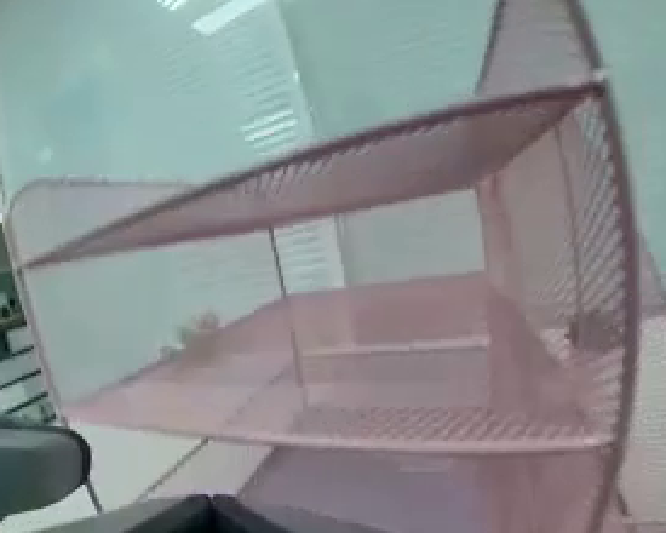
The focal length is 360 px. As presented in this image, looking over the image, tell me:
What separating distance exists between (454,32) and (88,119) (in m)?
0.885

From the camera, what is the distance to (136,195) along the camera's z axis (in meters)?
0.220

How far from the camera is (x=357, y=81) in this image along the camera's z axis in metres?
0.652

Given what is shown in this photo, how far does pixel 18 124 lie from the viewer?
904 mm

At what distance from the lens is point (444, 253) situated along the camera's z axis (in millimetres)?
652

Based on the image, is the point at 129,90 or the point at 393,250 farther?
the point at 129,90

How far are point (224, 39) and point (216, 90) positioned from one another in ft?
0.369

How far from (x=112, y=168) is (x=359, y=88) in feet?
2.072

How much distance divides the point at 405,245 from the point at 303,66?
380 mm

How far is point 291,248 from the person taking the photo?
0.719 metres

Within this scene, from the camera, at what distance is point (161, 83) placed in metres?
0.757

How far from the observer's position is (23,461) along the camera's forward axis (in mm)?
76

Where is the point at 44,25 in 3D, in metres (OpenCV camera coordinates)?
(-0.827, -0.816, 0.828)

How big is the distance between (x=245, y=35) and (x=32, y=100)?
77.8 cm

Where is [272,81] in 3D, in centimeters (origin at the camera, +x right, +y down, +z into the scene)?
(-10.2, -36.5, 69.1)

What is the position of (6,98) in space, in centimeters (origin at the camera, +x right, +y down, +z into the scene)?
(-107.7, -65.5, 90.9)

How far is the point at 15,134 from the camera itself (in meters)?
0.912

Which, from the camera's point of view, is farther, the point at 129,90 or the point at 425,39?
the point at 129,90

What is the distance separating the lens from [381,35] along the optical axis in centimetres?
63.0

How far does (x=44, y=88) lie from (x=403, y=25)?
3.326ft
